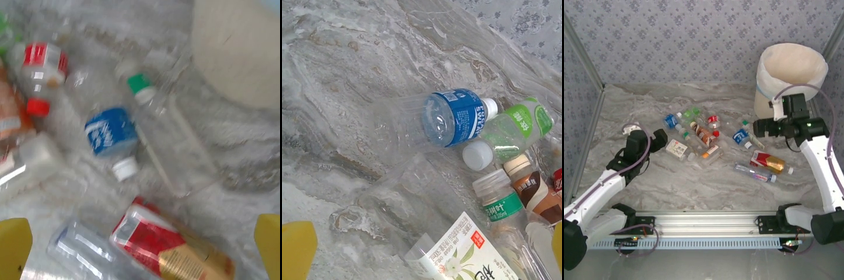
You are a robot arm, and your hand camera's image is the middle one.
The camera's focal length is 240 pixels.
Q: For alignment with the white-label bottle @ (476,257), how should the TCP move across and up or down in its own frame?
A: 3.7 centimeters to the right / 10.2 centimeters down
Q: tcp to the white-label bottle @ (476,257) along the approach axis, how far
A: 7.3 centimeters
